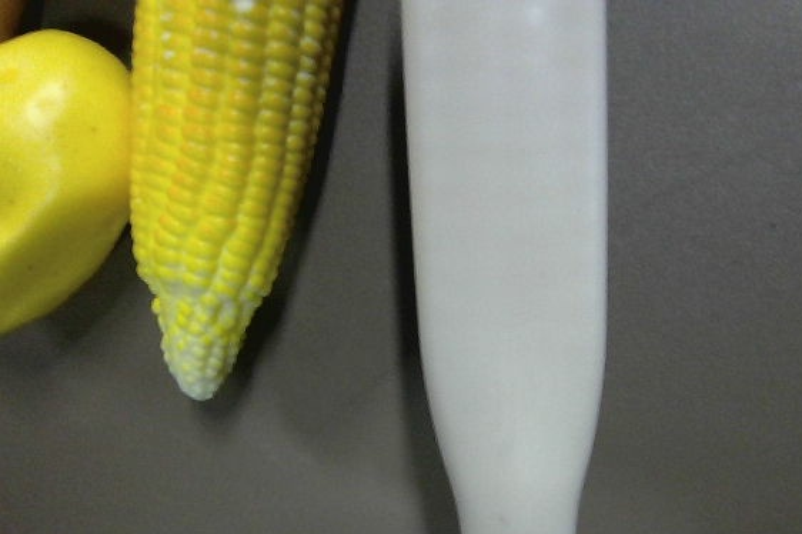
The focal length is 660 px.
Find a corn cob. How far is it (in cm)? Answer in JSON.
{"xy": [230, 72], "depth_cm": 15.2}
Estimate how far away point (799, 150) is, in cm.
17.3
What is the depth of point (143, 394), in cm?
22.1
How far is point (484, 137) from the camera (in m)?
0.117
